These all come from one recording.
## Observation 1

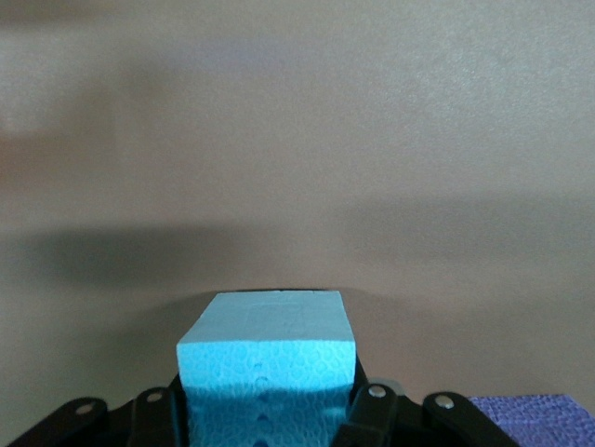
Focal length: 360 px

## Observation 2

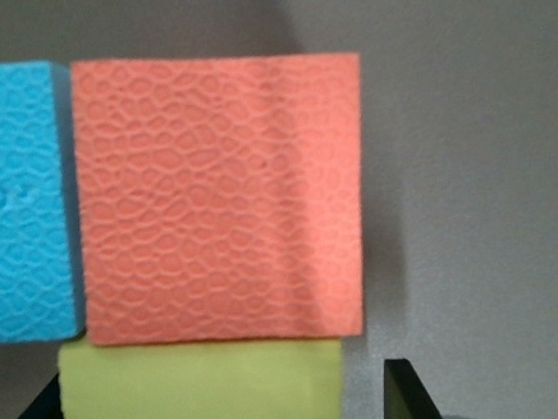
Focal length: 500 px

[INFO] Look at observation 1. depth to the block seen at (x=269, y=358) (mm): 126
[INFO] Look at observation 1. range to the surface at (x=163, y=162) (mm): 183
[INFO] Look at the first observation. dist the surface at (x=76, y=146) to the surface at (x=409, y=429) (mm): 194
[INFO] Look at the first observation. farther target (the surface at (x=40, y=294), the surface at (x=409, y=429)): surface at (x=40, y=294)
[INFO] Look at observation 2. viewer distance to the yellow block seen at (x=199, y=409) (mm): 109
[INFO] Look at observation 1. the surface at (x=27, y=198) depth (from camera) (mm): 189
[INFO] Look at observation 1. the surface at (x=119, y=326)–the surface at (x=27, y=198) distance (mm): 84
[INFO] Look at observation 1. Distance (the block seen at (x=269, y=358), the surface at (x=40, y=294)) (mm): 154
